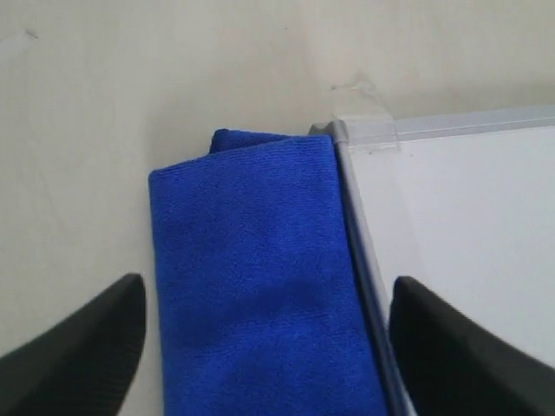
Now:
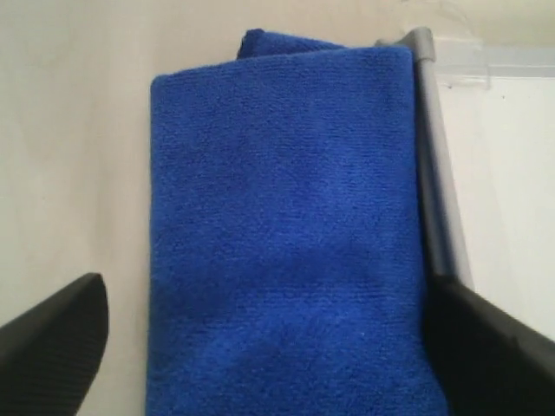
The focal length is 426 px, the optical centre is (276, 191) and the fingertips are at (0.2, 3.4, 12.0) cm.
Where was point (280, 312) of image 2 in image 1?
[254, 335]
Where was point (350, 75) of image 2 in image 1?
[289, 159]
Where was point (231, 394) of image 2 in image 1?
[224, 399]
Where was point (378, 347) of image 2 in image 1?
[326, 354]
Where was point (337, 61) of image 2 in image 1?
[279, 150]
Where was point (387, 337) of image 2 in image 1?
[332, 346]
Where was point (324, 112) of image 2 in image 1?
[274, 186]
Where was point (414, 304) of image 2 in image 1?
[350, 319]
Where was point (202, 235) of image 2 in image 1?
[194, 286]
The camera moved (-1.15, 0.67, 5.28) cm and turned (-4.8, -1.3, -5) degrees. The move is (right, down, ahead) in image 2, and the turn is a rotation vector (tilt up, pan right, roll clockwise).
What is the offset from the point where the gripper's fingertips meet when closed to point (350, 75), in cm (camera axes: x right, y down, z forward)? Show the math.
Match in image 1: (289, 159)
Lens distortion: small
Corrected for the turn = (289, 159) rotated by (4.8, 1.3, 5) degrees = (303, 124)
Parallax in y = 124 - 75 = 49 px
Pixels from centre = 124 - 191 = -67 px
Depth = (focal length * move down - pixels from centre * move ahead) / parallax = (426 * 0.67 - (-67) * 5.28) / 49 = (285.42 - (-353.76)) / 49 = 639.18 / 49 = 13.0 cm
Right of the camera = (x - centre x) * depth / focal length = (350 - 276) * 13.0 / 426 = 2.3 cm
Down from the camera = (y - centre y) * depth / focal length = (75 - 191) * 13.0 / 426 = -3.5 cm
Offset = (right, down, depth) - fingertips = (2.3, -3.5, 13.0) - (0.2, 3.4, 12.0) = (2.1, -6.9, 1.0) cm
Between the fingers? no
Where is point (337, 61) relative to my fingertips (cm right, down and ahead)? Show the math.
Match in image 1: (279, 150)
Lens distortion: small
Corrected for the turn = (279, 150) rotated by (4.8, 1.3, 5) degrees = (294, 114)
Parallax in y = 114 - 61 = 53 px
Pixels from centre = 114 - 191 = -77 px
Depth = (focal length * move down - pixels from centre * move ahead) / parallax = (426 * 0.67 - (-77) * 5.28) / 53 = (285.42 - (-406.56)) / 53 = 691.98 / 53 = 13.1 cm
Right of the camera = (x - centre x) * depth / focal length = (337 - 276) * 13.1 / 426 = 1.9 cm
Down from the camera = (y - centre y) * depth / focal length = (61 - 191) * 13.1 / 426 = -4.0 cm
Offset = (right, down, depth) - fingertips = (1.9, -4.0, 13.1) - (0.2, 3.4, 12.0) = (1.7, -7.4, 1.1) cm
Between the fingers? no
